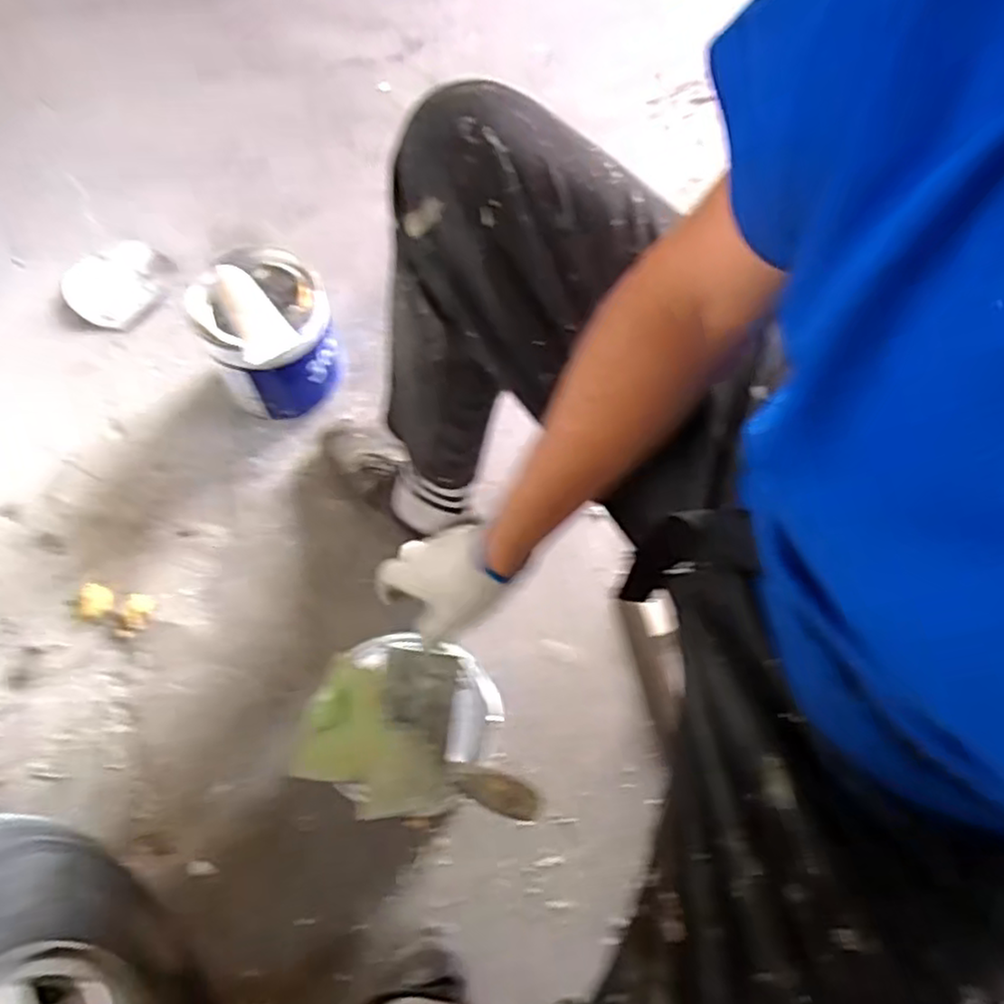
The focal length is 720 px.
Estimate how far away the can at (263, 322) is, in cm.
88.2
